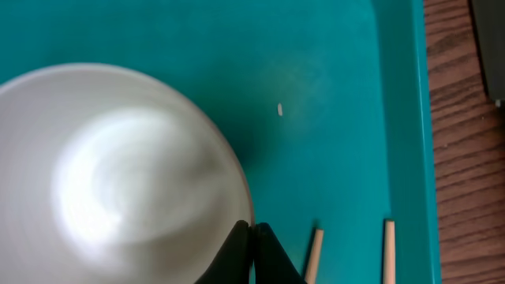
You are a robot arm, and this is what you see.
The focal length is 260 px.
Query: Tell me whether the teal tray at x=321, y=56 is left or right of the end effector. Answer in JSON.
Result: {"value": "right"}
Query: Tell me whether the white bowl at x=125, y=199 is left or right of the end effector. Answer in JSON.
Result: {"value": "left"}
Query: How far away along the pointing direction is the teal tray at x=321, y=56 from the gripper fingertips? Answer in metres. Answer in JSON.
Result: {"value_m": 0.071}
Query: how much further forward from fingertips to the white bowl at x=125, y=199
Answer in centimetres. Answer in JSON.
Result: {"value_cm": 3.1}
